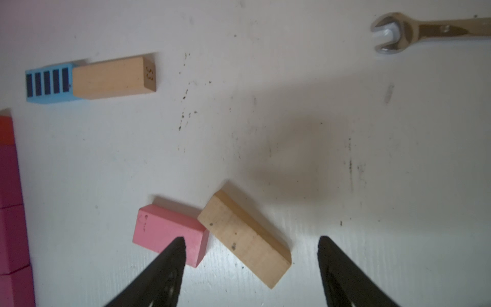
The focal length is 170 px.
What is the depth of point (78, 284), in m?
0.171
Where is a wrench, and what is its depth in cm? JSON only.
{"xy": [425, 31], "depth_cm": 12.4}
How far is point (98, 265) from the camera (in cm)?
16.8
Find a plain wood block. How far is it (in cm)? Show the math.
Position in the image: (244, 239)
Edge pixels: (207, 204), (284, 273)
Size in pixels = √((284 − 207)² + (273 − 204)²) = 103 px
True size ≈ 7.5 cm
Depth = focal length × true size ÷ size in pixels = 170 × 7.5 ÷ 103 = 12.4 cm
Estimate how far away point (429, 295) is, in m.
0.127
